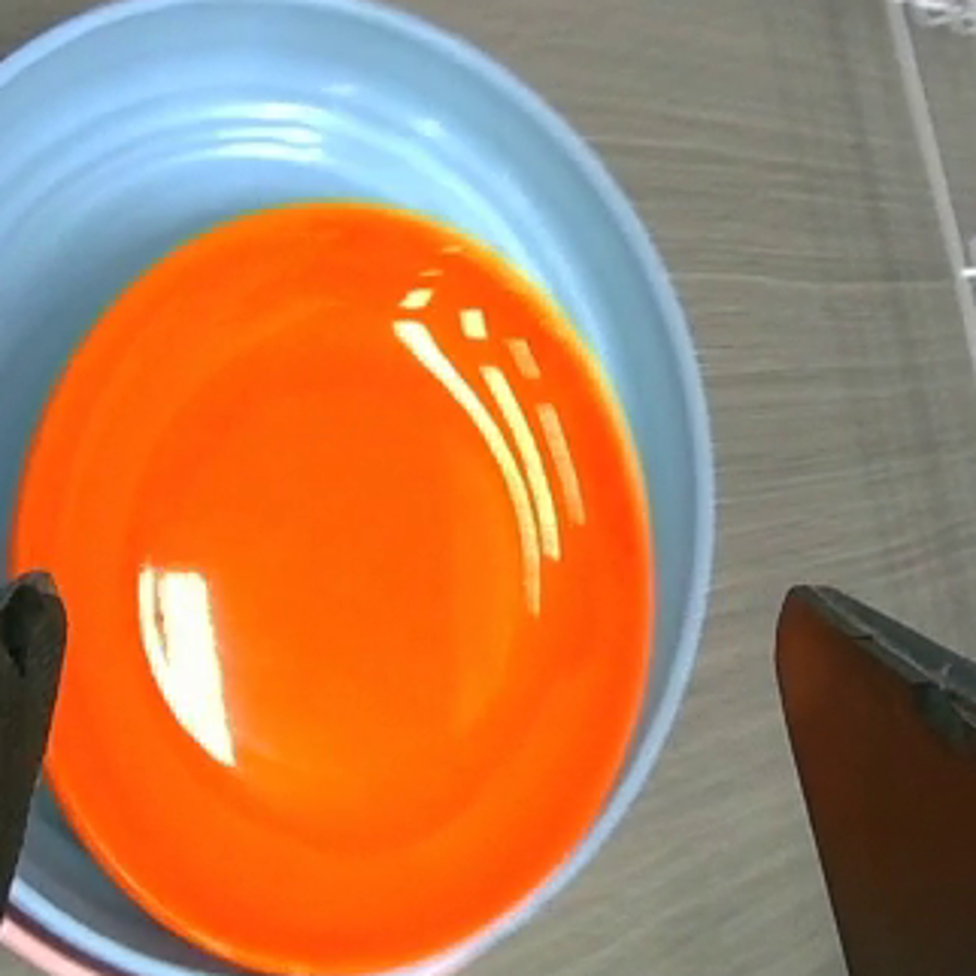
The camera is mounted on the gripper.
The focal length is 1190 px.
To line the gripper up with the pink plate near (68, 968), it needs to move 2.4 in left.
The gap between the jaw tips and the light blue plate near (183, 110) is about 5.4 in.
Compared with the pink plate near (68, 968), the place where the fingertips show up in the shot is higher.
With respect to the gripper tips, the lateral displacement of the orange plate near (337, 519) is 0.9 in left.
